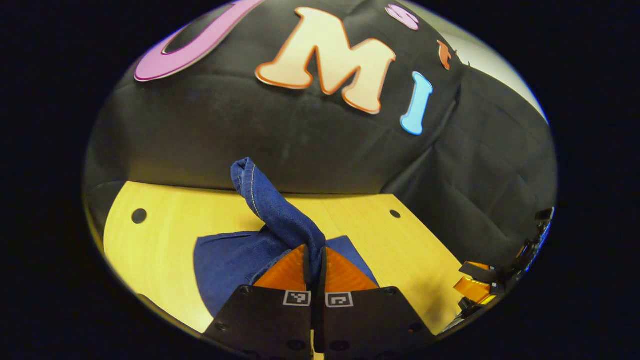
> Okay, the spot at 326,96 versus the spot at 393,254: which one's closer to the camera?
The spot at 326,96.
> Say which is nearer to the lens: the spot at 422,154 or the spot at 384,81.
The spot at 384,81.
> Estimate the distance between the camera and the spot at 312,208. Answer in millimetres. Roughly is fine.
452 mm.
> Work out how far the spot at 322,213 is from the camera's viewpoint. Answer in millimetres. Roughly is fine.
443 mm.
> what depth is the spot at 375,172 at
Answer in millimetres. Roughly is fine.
553 mm.
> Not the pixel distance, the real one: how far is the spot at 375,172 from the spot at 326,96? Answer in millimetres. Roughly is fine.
365 mm.
